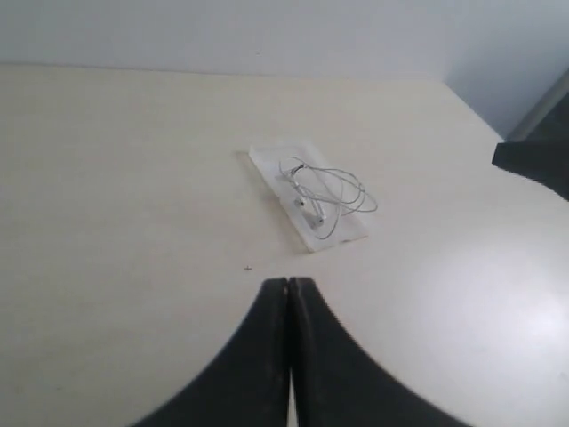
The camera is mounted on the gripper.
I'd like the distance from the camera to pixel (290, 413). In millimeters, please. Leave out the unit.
396
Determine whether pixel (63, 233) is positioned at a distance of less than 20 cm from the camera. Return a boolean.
False
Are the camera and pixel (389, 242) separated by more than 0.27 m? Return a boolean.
True
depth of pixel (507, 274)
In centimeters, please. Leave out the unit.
65.3
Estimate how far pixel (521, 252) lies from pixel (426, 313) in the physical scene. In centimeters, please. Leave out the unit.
26.7
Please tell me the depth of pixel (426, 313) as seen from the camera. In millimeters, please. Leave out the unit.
542
